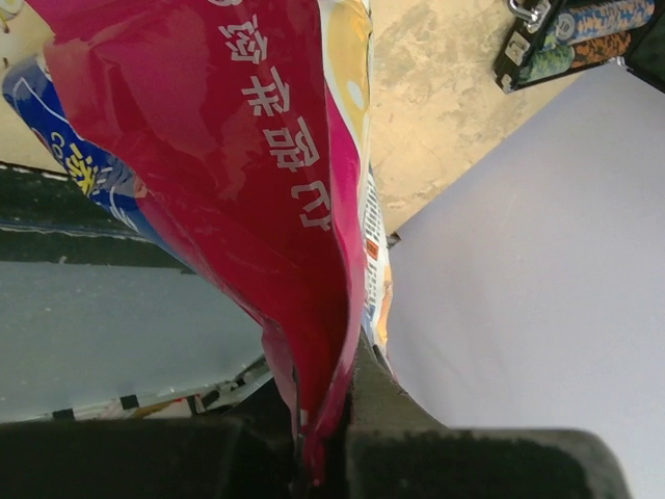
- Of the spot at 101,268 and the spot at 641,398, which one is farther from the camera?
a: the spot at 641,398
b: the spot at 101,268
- a
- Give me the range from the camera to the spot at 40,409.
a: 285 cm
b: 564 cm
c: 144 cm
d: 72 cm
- d
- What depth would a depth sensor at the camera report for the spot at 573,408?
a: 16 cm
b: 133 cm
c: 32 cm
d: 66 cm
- d
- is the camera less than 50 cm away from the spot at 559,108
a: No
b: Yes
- a
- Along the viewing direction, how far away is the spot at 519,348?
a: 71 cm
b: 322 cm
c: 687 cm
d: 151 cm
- a
